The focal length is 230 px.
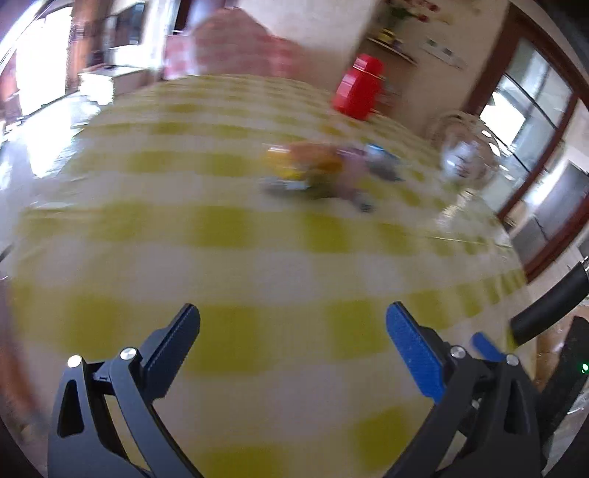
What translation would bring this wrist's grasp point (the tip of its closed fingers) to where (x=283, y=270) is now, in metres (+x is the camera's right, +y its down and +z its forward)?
(-0.009, -0.008, 0.083)

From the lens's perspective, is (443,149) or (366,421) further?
(443,149)

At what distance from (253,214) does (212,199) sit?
50 millimetres

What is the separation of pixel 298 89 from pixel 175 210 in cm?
77.9

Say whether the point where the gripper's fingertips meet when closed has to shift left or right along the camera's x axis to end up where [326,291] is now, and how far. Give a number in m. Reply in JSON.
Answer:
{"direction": "right", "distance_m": 0.032}

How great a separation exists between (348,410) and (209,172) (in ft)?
0.99

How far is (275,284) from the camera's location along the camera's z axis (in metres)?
0.20

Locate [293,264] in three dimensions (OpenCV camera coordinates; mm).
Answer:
(0, 22, 221)

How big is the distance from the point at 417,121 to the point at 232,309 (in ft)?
5.38

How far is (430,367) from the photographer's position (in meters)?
0.07

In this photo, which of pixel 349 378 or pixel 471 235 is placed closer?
pixel 349 378

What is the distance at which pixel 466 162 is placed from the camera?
1.750 feet

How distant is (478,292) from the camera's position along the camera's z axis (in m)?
0.29

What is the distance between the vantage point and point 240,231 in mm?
228

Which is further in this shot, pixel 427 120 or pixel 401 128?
pixel 427 120

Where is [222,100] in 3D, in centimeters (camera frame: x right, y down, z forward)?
(-17.5, -34.8, 46.0)

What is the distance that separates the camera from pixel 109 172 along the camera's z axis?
219mm

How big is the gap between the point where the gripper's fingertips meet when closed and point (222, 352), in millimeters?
73

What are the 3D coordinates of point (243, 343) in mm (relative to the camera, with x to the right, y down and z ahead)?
(-38, 78, 159)

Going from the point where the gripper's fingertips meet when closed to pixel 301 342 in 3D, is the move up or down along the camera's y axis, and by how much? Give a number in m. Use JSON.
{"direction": "down", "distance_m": 0.047}

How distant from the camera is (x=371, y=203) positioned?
318mm

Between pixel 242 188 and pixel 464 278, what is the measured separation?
37.7 cm

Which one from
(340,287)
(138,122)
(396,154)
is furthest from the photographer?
(396,154)

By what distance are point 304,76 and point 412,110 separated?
2.489 ft

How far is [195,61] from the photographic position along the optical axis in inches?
30.54

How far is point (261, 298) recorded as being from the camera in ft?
0.62

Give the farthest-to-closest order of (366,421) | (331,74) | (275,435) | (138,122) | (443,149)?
1. (331,74)
2. (443,149)
3. (138,122)
4. (366,421)
5. (275,435)
